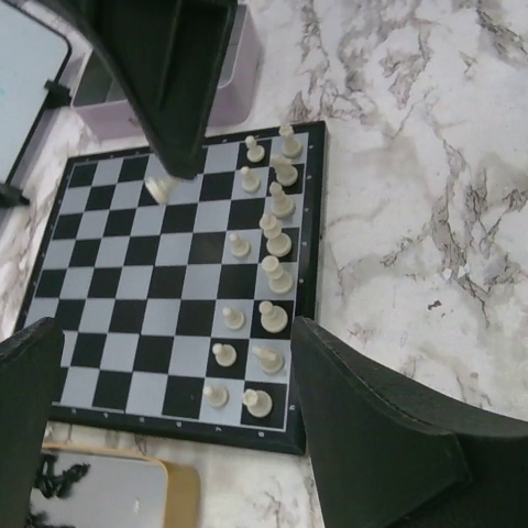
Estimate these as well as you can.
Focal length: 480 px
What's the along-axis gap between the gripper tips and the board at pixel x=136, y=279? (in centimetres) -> Approx. 18.5 cm
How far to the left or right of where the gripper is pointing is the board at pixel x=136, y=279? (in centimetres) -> 4.5 cm to the left
